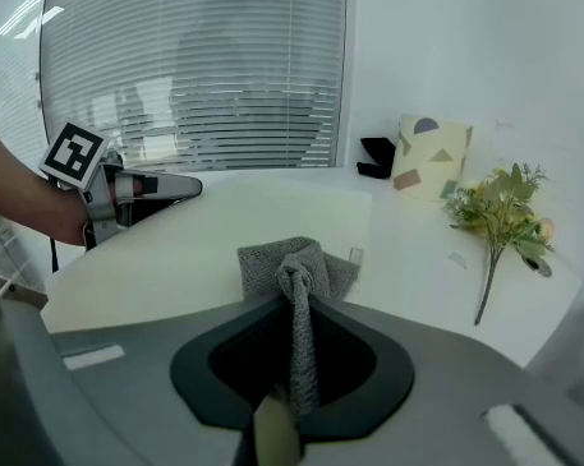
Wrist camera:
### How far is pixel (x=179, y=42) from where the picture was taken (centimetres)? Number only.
34

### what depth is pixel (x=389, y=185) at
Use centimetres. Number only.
45

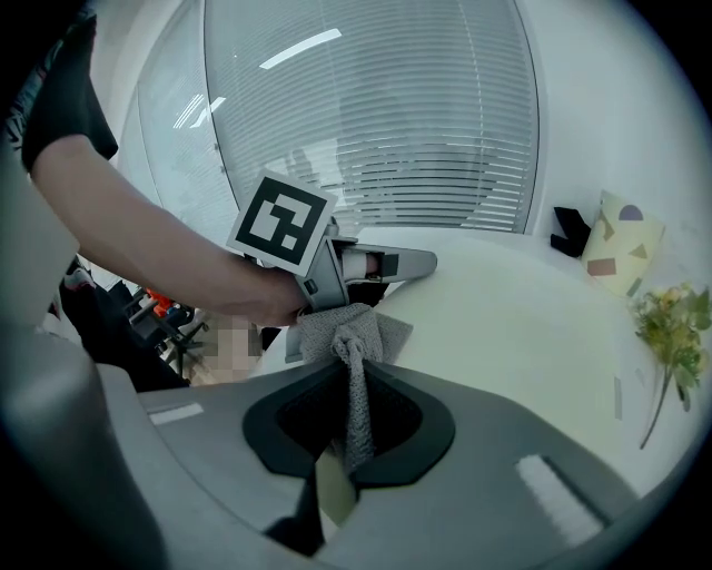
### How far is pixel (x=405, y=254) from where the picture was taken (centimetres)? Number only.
15

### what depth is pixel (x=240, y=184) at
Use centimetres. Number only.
59

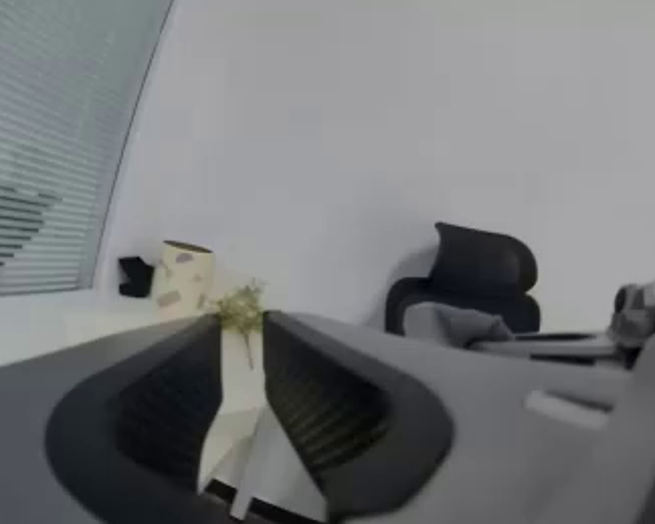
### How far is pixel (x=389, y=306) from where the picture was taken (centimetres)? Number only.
74

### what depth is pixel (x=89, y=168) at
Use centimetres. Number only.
62

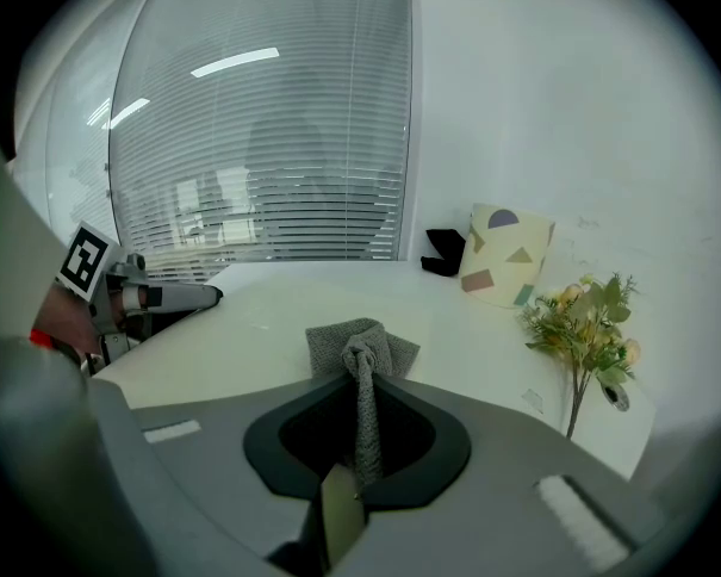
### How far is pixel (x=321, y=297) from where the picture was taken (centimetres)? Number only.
32

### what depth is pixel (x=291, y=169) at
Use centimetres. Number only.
41

